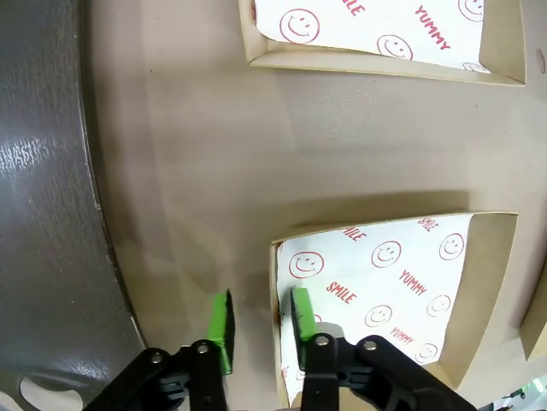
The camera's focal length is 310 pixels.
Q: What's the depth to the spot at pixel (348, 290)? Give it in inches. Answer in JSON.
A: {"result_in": 6.8}
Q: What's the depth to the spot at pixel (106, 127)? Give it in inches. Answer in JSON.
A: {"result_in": 5.4}
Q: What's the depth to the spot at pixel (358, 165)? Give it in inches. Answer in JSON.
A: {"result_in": 5.9}
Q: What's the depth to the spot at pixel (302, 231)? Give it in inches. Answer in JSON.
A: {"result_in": 6.4}
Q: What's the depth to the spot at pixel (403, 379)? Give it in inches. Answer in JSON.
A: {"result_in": 3.0}
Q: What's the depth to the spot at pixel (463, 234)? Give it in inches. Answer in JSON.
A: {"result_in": 6.5}
